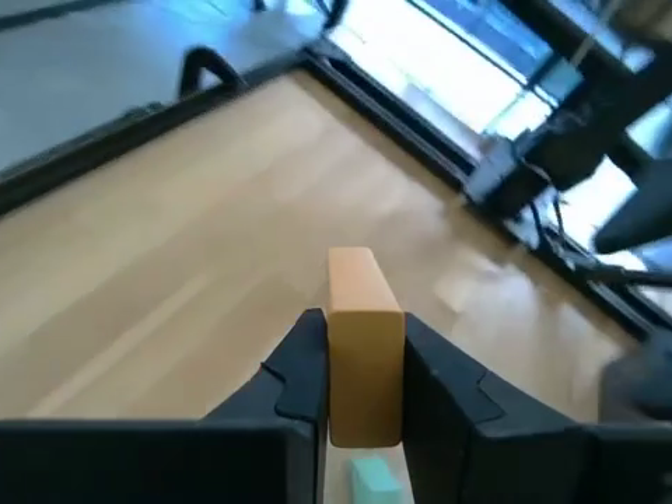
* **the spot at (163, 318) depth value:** 38.3 centimetres
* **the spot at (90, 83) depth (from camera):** 164.1 centimetres
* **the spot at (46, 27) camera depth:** 170.8 centimetres
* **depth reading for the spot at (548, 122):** 55.9 centimetres
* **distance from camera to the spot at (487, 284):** 57.9 centimetres
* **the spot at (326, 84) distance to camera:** 68.5 centimetres
